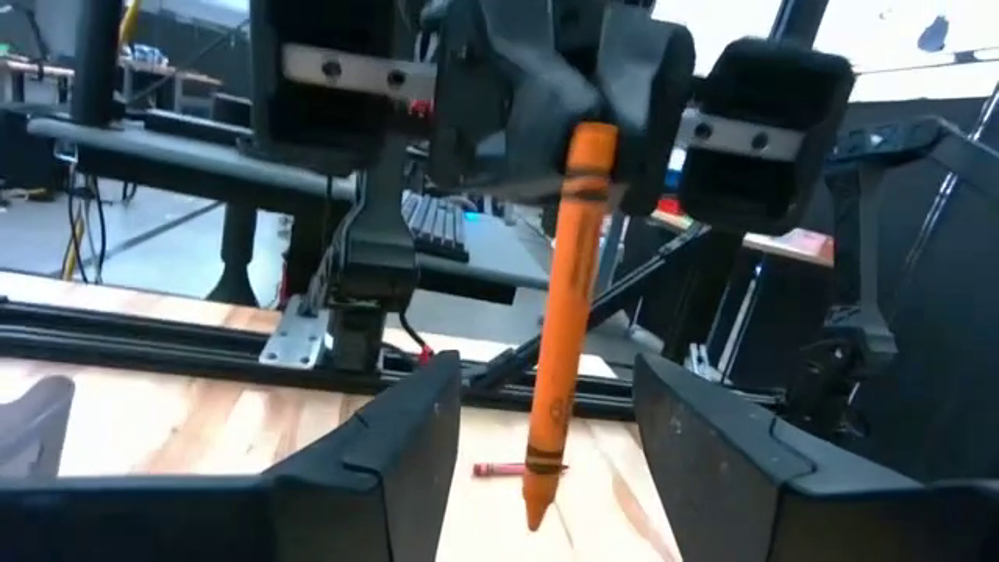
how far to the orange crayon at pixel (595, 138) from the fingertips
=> Distance is 50 millimeters.
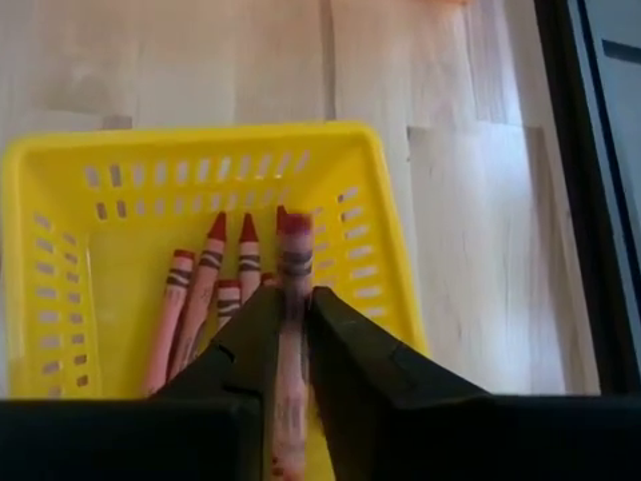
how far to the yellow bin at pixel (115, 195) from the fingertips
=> Distance is 78 millimeters.
